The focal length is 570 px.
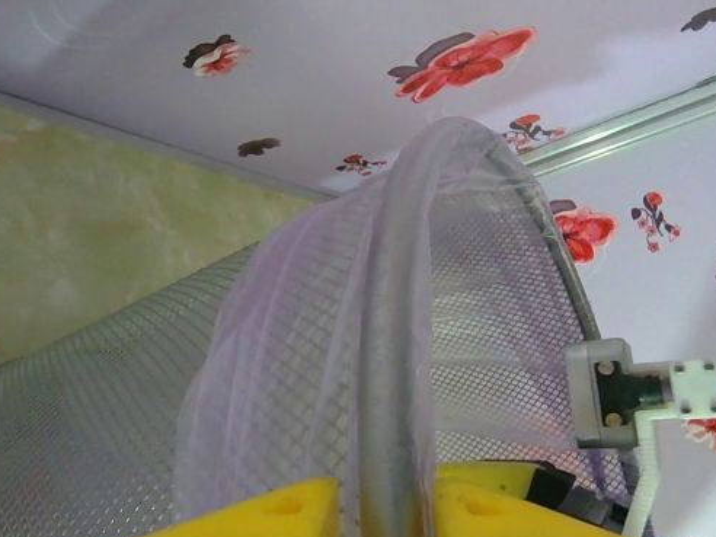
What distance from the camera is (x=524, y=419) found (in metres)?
0.300

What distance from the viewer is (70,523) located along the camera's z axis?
0.517 feet

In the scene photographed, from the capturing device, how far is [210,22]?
36.3 centimetres

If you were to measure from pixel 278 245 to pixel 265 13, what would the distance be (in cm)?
27.3

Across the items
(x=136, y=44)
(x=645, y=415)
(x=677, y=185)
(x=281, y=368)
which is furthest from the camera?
(x=677, y=185)

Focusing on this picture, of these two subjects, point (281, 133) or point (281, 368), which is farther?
point (281, 133)

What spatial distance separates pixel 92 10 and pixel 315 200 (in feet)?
1.131

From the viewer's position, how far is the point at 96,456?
166mm

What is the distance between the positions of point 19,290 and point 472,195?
264 millimetres

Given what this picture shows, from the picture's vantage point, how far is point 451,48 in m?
0.454

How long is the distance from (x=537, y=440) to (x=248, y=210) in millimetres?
343

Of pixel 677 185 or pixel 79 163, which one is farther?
pixel 677 185

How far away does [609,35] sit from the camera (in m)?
0.485

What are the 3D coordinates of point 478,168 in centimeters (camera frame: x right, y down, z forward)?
(4.3, -3.6, 20.5)

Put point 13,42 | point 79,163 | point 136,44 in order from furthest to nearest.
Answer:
point 79,163
point 136,44
point 13,42

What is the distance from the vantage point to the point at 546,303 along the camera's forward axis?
0.948ft

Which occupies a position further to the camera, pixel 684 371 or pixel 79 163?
pixel 79 163

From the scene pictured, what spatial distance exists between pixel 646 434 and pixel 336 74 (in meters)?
0.351

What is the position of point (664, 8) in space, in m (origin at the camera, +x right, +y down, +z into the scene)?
(0.249, -0.212, 0.461)

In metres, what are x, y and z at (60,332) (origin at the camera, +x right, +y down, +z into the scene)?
(-0.178, 0.039, 0.346)

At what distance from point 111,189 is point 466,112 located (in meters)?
0.339

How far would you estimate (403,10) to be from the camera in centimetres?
39.5

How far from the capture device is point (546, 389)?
0.300 meters
